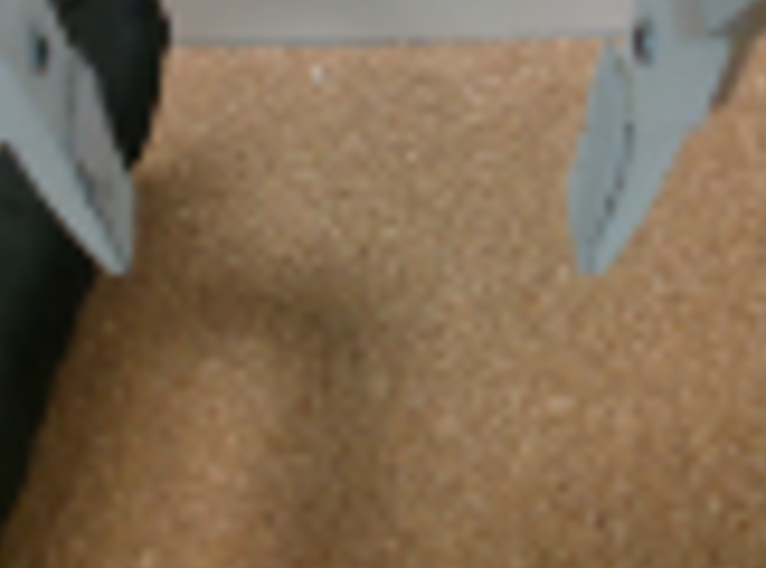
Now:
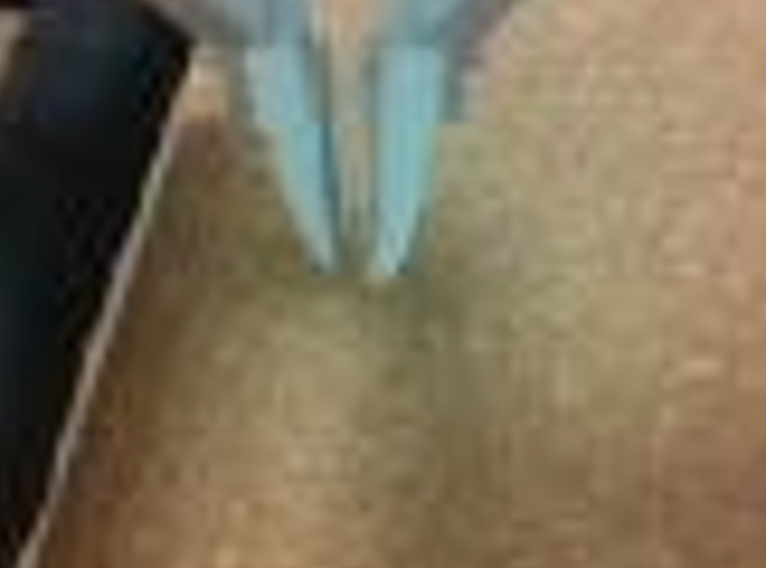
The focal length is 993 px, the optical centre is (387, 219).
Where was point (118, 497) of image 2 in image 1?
[53, 509]
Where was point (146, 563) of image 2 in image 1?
[76, 566]
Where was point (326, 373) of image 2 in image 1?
[241, 404]
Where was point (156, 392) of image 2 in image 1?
[90, 418]
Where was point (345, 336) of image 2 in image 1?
[259, 372]
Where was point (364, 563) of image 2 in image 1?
[266, 567]
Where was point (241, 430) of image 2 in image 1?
[164, 452]
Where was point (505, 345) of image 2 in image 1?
[397, 383]
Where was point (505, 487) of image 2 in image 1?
[389, 504]
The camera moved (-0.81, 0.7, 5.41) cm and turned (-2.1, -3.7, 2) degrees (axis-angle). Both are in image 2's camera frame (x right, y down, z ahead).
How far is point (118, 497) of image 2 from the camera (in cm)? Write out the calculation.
Same point in image 1: (53, 509)
Lens distortion: small
Corrected for the turn = (53, 509) rotated by (2.1, 3.7, -2) degrees = (135, 475)
Parallax in y = 475 - 497 = -22 px
Pixels from centre = 475 - 219 = 256 px
Depth = (focal length × move down - pixels from centre × move ahead) / parallax = (993 × 0.7 - 256 × 5.41) / (-22) = (695.1 - 1384.96) / (-22) = -689.86 / (-22) = 31.4 cm
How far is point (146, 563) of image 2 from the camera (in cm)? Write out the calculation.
Same point in image 1: (76, 566)
Lens distortion: small
Corrected for the turn = (76, 566) rotated by (2.1, 3.7, -2) degrees = (160, 529)
Parallax in y = 529 - 563 = -34 px
Pixels from centre = 529 - 219 = 310 px
Depth = (focal length × move down - pixels from centre × move ahead) / parallax = (993 × 0.7 - 310 × 5.41) / (-34) = (695.1 - 1677.1) / (-34) = -982 / (-34) = 28.9 cm
